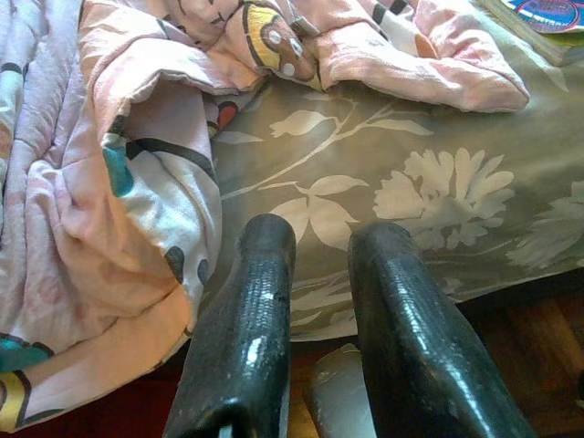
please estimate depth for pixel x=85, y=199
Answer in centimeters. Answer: approximately 27.0cm
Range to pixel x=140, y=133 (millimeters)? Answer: approximately 221mm
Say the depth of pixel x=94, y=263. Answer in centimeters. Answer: approximately 25.8cm
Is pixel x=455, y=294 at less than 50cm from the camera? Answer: yep
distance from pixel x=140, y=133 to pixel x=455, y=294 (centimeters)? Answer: approximately 33.6cm
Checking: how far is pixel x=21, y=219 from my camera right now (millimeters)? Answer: approximately 272mm
